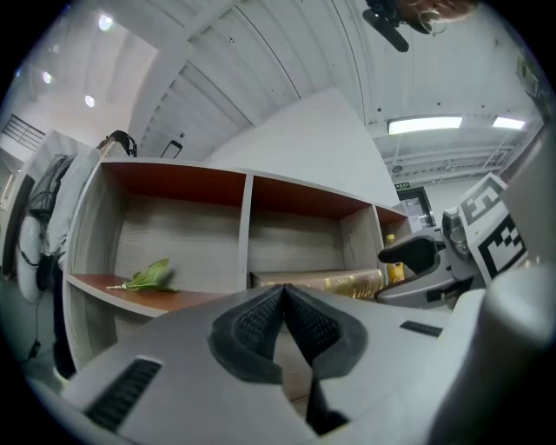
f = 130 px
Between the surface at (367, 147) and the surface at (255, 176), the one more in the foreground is the surface at (255, 176).
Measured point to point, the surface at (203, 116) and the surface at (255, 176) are 199.4 cm apart.
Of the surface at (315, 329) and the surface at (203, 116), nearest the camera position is the surface at (315, 329).
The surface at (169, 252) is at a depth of 22.7 cm.
